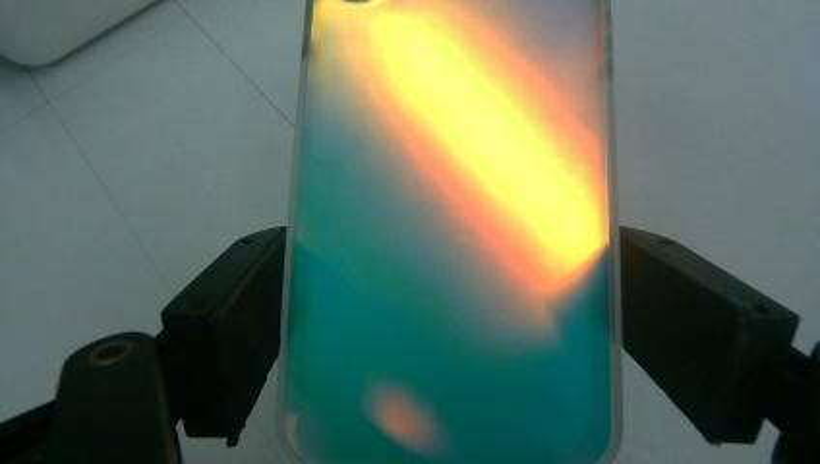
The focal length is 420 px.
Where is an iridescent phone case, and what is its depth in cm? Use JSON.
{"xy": [449, 242], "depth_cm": 8.1}
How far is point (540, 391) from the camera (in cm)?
7.8
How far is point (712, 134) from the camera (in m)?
0.194
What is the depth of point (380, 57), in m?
0.086
